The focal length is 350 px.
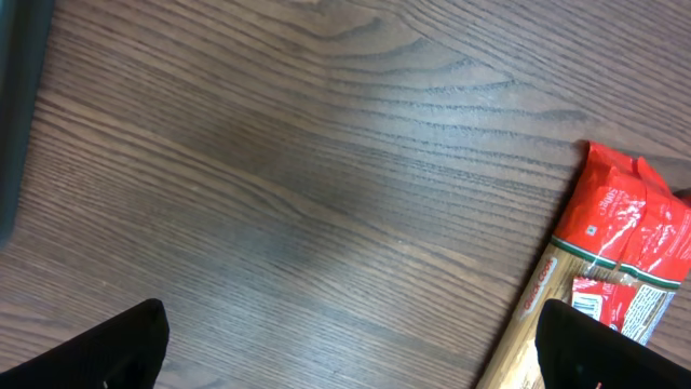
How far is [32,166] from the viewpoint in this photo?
236 mm

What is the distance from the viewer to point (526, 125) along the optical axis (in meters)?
0.23

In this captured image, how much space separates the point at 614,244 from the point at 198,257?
27.2 cm

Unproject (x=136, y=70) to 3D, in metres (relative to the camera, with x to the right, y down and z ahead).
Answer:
(-0.134, -0.079, 0.222)

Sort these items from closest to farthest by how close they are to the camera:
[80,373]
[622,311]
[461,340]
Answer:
[80,373]
[622,311]
[461,340]

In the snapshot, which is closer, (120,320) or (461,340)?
(120,320)

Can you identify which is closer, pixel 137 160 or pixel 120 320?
pixel 120 320

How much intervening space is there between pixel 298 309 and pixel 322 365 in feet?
0.17

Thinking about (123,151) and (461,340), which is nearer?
(123,151)

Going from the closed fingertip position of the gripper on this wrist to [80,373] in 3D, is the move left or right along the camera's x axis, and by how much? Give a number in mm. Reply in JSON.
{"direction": "left", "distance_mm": 49}

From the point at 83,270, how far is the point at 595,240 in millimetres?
348

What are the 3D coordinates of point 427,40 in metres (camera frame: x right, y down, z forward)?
(0.050, -0.096, 0.217)

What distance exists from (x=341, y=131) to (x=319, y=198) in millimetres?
48

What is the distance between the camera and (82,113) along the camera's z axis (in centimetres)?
22.8

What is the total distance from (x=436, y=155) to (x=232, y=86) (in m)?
0.14

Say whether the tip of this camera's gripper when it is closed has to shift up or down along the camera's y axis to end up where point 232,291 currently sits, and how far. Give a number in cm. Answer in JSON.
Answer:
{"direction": "down", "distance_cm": 3.6}

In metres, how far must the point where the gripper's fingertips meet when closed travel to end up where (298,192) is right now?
0.15

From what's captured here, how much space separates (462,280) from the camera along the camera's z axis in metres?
0.25

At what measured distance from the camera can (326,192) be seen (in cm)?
23.9

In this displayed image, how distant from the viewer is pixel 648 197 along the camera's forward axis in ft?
0.67

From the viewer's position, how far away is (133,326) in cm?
8.1

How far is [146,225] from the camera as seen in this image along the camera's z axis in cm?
24.4

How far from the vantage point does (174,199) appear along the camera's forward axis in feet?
0.79

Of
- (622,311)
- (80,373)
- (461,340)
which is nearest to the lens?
(80,373)

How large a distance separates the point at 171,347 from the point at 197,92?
191mm

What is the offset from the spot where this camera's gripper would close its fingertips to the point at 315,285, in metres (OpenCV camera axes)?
(-0.022, 0.032, 0.158)

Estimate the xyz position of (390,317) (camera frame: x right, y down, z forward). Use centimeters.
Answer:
(3.2, 9.0, 25.9)
